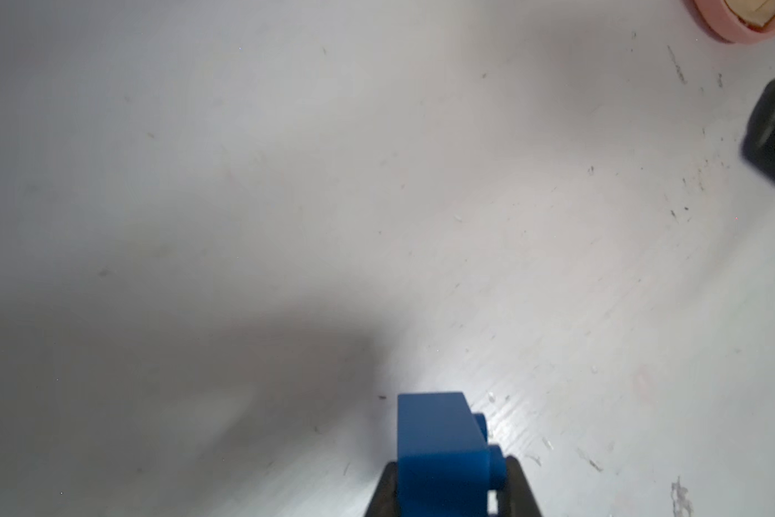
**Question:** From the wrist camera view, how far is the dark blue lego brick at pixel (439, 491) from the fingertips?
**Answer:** roughly 0.6 in

